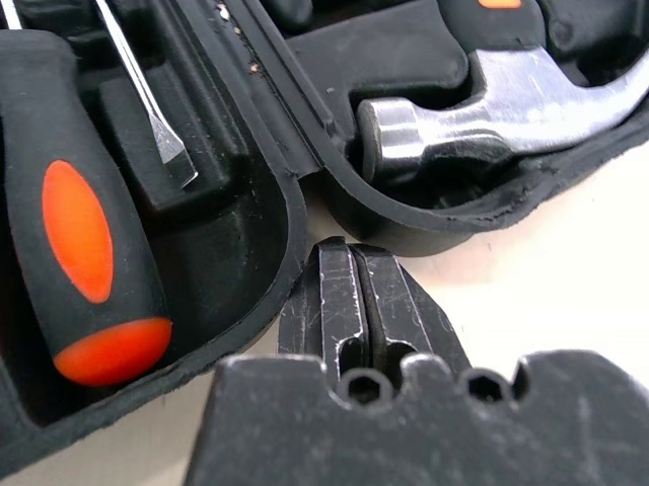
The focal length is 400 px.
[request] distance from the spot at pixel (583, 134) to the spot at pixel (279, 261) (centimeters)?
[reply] 9.2 cm.
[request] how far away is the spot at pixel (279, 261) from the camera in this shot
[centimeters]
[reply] 8.3 cm.
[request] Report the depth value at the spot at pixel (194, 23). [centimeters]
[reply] 11.3 cm.
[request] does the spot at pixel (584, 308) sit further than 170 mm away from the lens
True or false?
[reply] False.
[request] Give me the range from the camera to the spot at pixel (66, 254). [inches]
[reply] 3.3 in.
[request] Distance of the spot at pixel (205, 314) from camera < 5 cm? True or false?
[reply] False.
